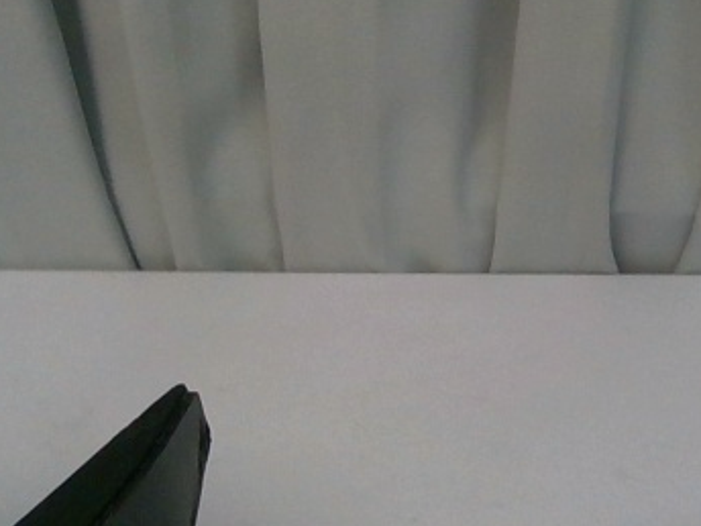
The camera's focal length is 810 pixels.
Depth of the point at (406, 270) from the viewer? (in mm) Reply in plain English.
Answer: Estimated at 560 millimeters.
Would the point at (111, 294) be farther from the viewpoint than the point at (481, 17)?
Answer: yep
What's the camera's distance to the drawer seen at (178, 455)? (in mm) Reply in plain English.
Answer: No drawer in view, so I can't say.
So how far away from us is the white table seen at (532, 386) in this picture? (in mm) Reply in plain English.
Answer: The camera is 465 millimeters from the white table seen at (532, 386).
